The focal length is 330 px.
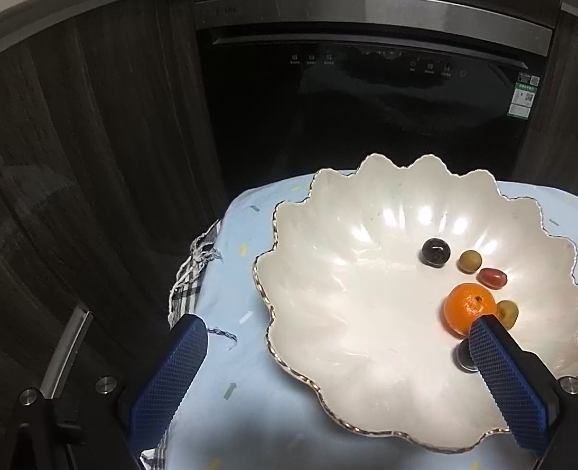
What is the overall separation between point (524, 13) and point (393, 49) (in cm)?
22.5

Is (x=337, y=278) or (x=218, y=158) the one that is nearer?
(x=337, y=278)

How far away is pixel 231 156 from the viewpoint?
640 mm

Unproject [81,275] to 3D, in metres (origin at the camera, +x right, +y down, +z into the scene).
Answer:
(-0.274, 0.054, 0.359)

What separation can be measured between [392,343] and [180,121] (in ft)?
1.72

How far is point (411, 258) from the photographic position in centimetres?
30.1

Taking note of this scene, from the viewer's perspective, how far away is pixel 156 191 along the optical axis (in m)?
0.52

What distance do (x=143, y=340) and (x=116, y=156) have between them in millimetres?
304

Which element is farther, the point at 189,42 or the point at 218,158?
the point at 218,158

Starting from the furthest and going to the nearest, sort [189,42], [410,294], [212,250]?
[189,42], [212,250], [410,294]

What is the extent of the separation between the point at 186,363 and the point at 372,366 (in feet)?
0.59

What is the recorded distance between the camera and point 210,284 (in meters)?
0.30

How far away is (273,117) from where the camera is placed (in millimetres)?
554

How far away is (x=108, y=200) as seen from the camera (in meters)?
0.40

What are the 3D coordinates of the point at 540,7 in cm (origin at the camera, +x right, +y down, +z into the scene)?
(36.1, -34.7, 28.0)

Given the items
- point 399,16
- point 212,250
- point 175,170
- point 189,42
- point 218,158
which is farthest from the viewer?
point 218,158

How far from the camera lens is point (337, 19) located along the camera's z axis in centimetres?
40.0

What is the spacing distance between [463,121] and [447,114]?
34mm

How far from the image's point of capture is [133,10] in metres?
0.35

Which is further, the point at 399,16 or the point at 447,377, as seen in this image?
the point at 399,16

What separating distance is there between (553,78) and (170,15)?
65.8cm

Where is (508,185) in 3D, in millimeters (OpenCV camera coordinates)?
(304, -69, 371)

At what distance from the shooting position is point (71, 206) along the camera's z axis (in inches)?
13.07
